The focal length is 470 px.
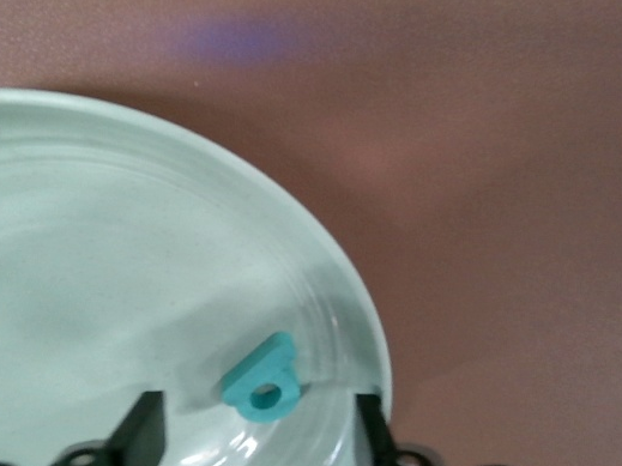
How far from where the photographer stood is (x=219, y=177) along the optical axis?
0.132m

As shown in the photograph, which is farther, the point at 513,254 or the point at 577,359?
the point at 577,359

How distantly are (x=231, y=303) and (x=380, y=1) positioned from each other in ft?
0.325

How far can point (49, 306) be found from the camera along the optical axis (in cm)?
14.3

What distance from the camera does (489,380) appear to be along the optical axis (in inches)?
7.17

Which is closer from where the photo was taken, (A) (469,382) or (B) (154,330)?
(B) (154,330)

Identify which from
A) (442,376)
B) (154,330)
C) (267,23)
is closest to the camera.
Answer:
(267,23)

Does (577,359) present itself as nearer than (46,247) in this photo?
No

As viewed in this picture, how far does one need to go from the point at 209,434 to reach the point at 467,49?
156mm

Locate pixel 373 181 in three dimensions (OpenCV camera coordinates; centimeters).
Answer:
(1.9, -1.6, 14.6)

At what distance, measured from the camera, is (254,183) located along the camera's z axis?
0.133m

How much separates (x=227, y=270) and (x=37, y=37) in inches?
3.23

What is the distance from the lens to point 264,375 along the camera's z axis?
0.501ft

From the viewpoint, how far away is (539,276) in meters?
0.167

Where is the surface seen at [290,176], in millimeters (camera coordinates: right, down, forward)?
(-6, -17, 142)

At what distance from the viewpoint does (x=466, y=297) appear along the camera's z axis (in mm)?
167

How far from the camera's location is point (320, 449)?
0.171m

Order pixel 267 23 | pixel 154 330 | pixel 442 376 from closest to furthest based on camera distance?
1. pixel 267 23
2. pixel 154 330
3. pixel 442 376

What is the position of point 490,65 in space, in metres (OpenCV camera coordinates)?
(0.052, -0.049, 0.138)

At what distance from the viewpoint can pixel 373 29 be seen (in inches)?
5.12

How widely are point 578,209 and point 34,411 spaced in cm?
20.3

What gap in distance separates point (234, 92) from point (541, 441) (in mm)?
189

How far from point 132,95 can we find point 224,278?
60 millimetres
